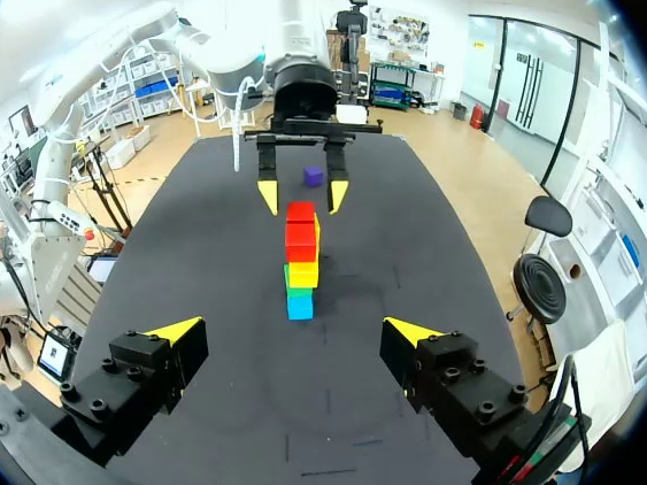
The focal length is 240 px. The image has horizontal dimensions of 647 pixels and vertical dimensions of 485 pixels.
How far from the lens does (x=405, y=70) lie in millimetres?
3159

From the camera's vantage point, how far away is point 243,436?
192 mm

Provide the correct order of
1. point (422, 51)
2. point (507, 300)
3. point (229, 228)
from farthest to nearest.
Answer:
point (422, 51)
point (507, 300)
point (229, 228)

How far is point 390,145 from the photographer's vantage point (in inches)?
26.24

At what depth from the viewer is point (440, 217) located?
456 mm

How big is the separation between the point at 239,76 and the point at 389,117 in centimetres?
336.9

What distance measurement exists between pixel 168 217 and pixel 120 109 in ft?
16.416

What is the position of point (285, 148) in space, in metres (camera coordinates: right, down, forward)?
(-0.099, -0.251, 0.613)

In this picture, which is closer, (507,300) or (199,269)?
(199,269)

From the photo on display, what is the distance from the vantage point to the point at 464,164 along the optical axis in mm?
2299

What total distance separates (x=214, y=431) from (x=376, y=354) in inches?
8.44

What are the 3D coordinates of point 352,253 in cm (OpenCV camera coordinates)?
(4.5, 1.7, 38.2)

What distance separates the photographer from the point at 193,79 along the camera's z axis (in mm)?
3003

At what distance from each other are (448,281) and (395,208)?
0.594 feet

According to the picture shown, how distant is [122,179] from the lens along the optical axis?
1.865 metres

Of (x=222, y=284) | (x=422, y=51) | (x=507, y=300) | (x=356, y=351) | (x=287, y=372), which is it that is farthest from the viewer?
(x=422, y=51)

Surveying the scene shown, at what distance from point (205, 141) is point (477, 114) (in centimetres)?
458.7

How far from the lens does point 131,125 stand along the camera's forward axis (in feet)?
10.048

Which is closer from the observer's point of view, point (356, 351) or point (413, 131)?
point (356, 351)

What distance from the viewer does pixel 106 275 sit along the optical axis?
706 millimetres

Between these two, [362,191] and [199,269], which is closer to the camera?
[199,269]

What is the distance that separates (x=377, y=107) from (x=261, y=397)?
4.093 meters

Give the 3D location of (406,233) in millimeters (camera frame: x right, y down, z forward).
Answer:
(148, -15, 418)
